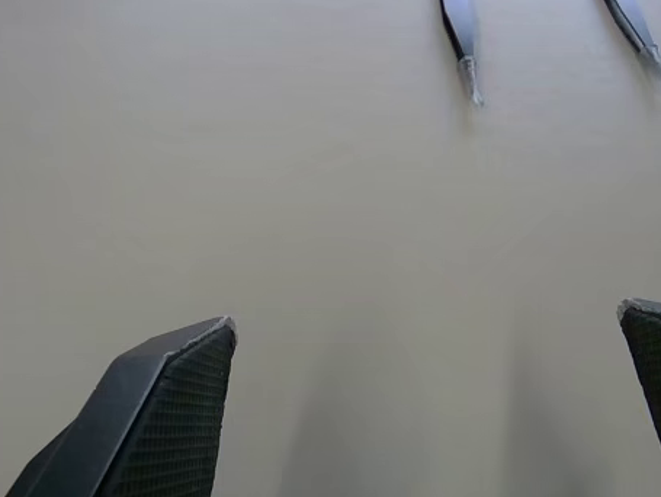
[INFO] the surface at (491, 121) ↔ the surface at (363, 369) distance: 101 millimetres
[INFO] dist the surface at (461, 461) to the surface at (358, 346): 34 millimetres
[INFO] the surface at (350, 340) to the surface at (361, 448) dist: 26 millimetres
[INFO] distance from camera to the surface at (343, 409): 124 millimetres
